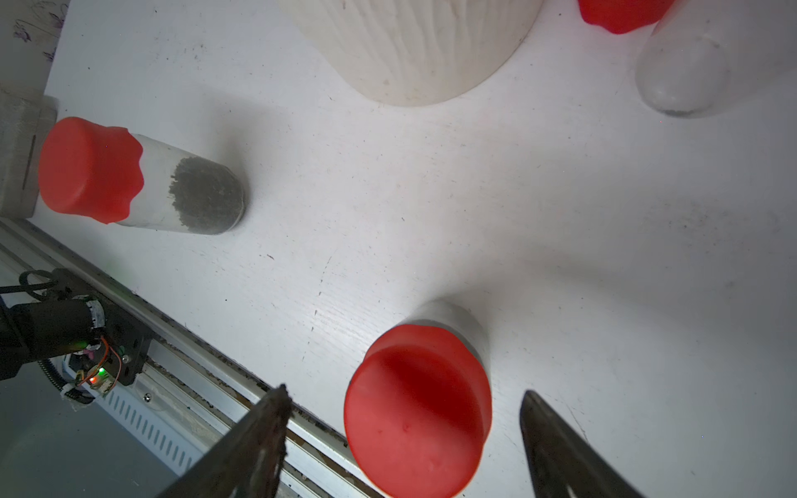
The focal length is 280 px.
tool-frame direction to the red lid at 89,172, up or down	Up
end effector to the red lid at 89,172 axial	5.0 in
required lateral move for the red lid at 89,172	Left
